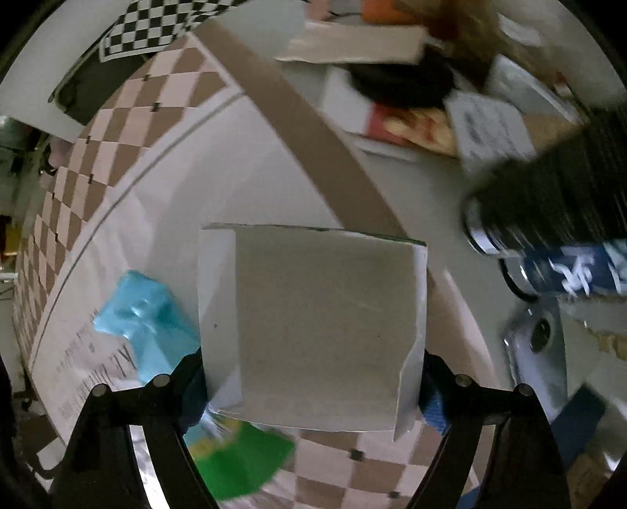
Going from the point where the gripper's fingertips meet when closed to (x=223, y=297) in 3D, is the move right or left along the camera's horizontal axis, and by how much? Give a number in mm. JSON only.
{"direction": "left", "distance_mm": 32}

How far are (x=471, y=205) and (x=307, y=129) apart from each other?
13.3 cm

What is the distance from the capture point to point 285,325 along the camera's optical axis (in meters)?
0.079

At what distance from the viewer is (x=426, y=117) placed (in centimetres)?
15.1

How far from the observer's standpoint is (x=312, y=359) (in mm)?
78

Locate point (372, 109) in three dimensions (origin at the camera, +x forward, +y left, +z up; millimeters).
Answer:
(160, -49, 126)

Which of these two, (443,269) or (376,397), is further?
(443,269)

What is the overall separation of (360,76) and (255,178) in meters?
0.125

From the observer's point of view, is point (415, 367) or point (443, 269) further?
point (443, 269)

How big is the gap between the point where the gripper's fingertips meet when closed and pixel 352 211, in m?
0.085

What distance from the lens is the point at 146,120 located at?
181mm

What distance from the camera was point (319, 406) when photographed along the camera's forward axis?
77 mm

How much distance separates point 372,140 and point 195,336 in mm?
202

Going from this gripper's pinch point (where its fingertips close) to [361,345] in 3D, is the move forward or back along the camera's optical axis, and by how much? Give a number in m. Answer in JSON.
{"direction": "back", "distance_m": 0.052}

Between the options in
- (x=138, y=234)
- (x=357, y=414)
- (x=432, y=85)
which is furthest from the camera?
(x=138, y=234)

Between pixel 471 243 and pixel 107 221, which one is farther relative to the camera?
pixel 107 221

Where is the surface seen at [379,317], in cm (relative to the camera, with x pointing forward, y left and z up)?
(7.8, -2.3, -1.7)

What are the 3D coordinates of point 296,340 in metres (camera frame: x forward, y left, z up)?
(0.079, 0.005, -0.024)

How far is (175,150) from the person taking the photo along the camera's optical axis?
0.174 meters

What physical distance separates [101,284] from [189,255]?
0.417 feet

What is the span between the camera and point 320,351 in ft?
0.256

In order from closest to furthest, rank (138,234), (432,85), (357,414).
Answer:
(357,414) → (432,85) → (138,234)

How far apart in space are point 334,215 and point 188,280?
0.391 feet

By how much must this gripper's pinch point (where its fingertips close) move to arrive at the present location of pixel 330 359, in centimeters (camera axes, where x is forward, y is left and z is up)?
(-5.1, -0.5, 0.5)

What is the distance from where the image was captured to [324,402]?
0.254ft

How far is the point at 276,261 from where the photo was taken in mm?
80

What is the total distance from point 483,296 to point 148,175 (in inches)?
11.79
